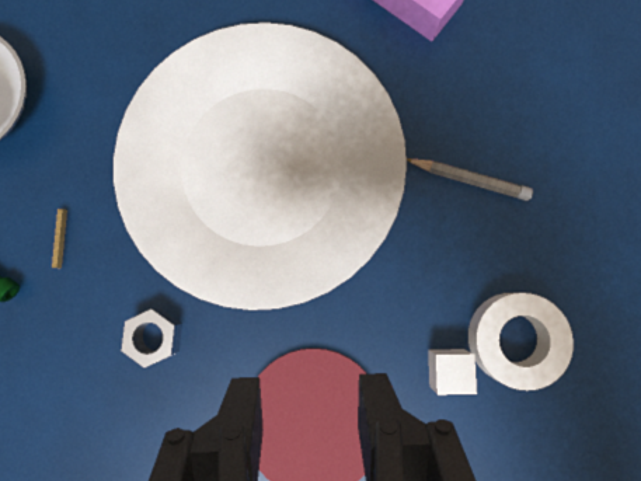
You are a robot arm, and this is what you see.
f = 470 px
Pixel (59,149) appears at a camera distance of 335 mm.
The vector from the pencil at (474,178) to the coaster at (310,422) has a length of 195 mm.
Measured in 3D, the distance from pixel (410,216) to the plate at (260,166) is 110 mm.
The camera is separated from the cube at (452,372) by 289 mm.
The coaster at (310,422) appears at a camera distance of 307 mm.
